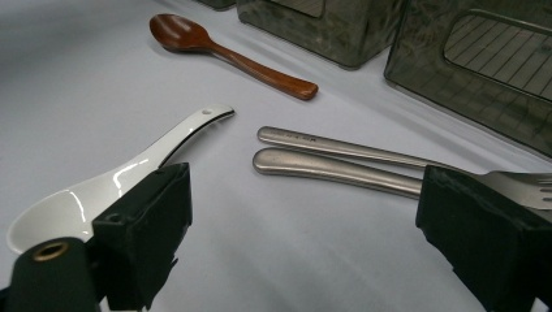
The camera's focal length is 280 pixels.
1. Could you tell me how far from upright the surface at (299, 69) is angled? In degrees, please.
90°
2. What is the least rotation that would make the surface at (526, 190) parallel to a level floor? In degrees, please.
5°
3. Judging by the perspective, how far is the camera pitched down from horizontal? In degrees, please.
50°
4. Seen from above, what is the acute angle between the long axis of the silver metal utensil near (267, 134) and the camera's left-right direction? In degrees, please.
18°
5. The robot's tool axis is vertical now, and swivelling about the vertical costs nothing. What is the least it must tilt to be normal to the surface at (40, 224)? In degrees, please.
39°
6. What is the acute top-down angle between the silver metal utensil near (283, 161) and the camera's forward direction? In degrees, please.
73°
